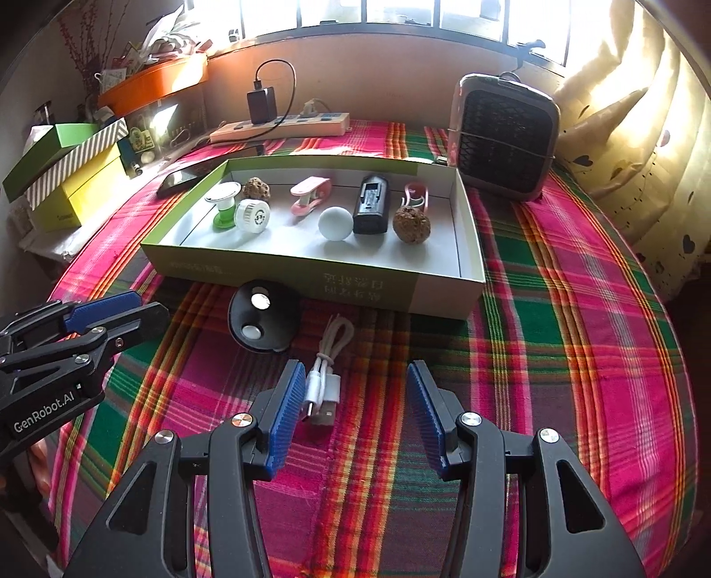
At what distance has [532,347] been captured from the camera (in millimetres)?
145

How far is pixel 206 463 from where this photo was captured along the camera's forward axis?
0.200 feet

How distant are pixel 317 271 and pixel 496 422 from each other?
12.7cm

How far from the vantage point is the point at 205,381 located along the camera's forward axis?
0.445ft

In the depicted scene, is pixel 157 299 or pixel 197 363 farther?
pixel 157 299

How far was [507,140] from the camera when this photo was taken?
8.18 inches

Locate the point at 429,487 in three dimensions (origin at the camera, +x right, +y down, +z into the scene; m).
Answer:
(0.036, 0.088, 0.102)

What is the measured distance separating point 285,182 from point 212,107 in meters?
0.50

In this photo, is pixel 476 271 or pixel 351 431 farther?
pixel 476 271

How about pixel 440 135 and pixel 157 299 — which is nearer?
pixel 157 299

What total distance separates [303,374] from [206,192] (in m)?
0.22

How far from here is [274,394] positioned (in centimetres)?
9.1

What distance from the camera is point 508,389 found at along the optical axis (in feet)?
0.43

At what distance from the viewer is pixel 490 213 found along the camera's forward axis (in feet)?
0.78

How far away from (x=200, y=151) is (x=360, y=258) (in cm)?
43.4

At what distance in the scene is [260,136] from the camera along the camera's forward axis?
1.278 feet

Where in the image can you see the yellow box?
(71, 196)

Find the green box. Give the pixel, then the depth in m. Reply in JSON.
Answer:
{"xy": [249, 266], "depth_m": 0.155}

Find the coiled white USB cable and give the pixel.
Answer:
(327, 377)

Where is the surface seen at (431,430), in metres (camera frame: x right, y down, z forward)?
(0.025, 0.042, 0.078)
